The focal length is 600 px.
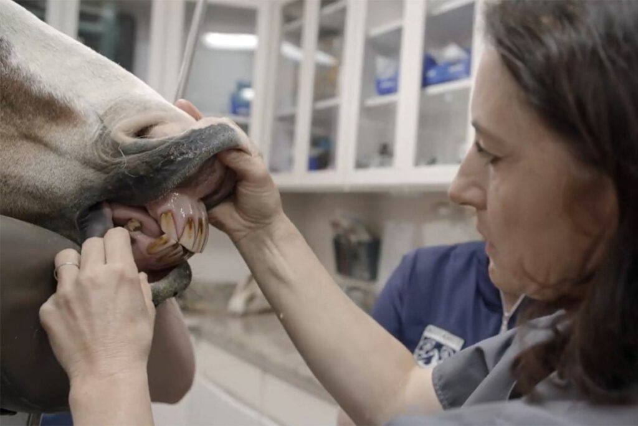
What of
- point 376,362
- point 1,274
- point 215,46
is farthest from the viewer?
point 215,46

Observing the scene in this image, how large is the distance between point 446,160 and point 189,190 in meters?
0.98

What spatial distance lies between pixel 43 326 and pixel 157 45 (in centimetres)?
94

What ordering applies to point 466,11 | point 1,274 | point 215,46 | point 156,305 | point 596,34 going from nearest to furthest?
point 596,34 < point 1,274 < point 156,305 < point 466,11 < point 215,46

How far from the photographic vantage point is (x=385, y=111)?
1634 mm

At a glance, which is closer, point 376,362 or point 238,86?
point 376,362

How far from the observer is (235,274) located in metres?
1.50

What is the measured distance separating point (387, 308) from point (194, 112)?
509 millimetres

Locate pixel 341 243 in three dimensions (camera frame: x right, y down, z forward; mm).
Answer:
(71, 98, 1930)

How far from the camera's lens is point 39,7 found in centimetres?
71

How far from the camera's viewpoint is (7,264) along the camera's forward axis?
40 cm

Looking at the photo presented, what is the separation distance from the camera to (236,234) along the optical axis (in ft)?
2.07

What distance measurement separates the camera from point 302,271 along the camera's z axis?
2.05ft

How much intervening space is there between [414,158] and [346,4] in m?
0.58

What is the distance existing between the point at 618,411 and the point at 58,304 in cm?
37

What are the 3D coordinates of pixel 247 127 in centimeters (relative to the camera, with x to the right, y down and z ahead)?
(-25, -30, 207)

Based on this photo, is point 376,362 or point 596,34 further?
point 376,362

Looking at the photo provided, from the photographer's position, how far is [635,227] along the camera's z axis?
1.11 ft

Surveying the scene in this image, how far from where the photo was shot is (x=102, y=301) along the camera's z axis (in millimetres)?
434

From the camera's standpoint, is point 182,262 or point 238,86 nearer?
point 182,262

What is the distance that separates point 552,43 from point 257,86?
1.77m

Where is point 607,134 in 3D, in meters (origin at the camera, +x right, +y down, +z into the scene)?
(0.16, -0.04, 0.32)

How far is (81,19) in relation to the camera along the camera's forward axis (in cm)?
84
